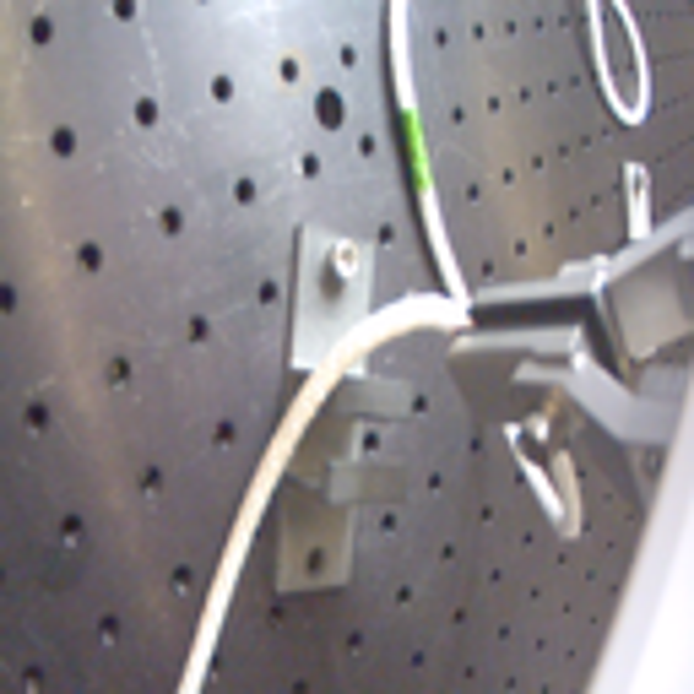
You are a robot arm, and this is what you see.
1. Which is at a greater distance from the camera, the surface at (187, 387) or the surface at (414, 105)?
The surface at (414, 105), by depth.
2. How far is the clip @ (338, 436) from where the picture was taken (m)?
About 0.186 m from the camera.
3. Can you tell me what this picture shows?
It shows a dark perforated metal panel with a metal bracket screwed to it, pale cables in front of it, and some grey metal hardware on the right.
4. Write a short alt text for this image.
A pale cable curves in front of a dark metal panel dotted with holes, with metal hardware attached.
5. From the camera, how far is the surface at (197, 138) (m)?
Maybe 0.159 m.
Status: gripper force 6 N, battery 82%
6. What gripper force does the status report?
The status reports a gripper force of 6 N.
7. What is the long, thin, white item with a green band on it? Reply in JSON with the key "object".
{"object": "cable"}
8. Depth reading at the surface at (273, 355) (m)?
It's 0.177 m away.
